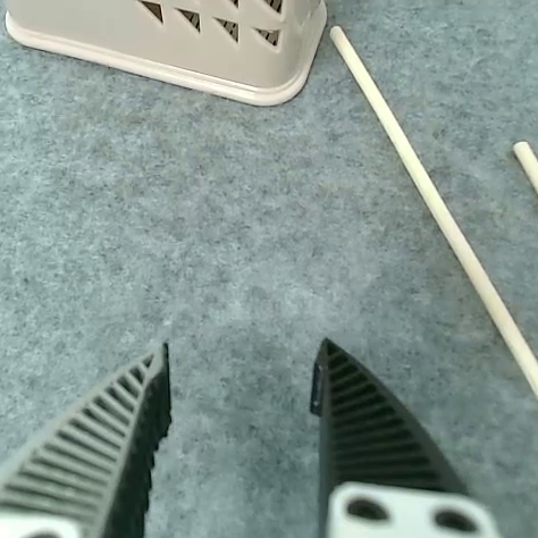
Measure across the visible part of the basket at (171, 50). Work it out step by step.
Physical size ~ 12.3 cm
Opposite edges: (52, 52), (316, 52)
Size in pixels = 316 - 52 = 264 px
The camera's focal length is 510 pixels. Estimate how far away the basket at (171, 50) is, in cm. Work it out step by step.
Depth = focal length * physical size / size in pixels = 510 * 12.3 / 264 = 23.8 cm
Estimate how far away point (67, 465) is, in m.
0.088
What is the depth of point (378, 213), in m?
0.207
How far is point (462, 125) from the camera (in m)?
0.223
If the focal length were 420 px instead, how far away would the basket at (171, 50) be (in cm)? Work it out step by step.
Depth = focal length * physical size / size in pixels = 420 * 12.3 / 264 = 19.6 cm
